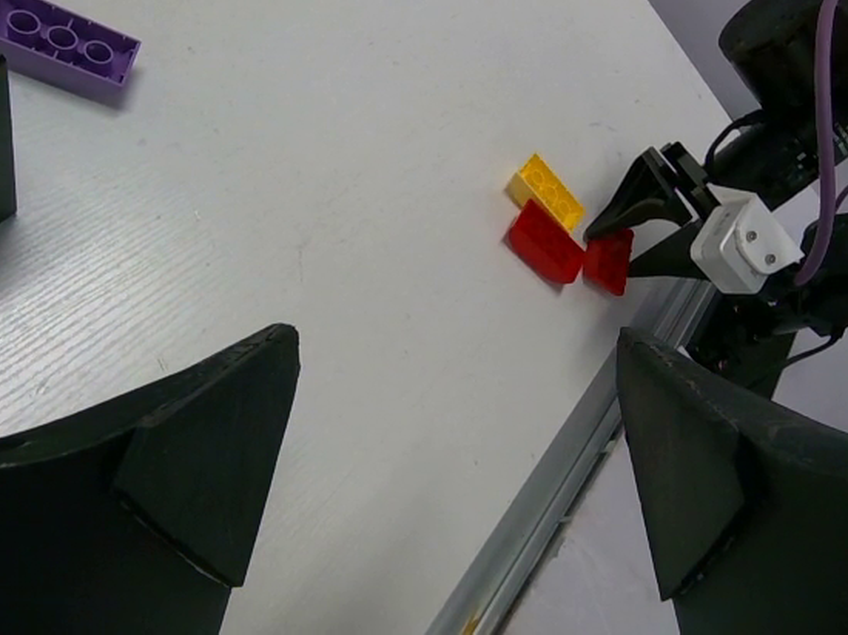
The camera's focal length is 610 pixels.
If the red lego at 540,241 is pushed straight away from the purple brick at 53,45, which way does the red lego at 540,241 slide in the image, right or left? Right
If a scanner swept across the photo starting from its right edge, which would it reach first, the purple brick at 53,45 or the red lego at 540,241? The red lego
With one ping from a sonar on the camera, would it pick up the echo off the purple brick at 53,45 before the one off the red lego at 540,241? Yes
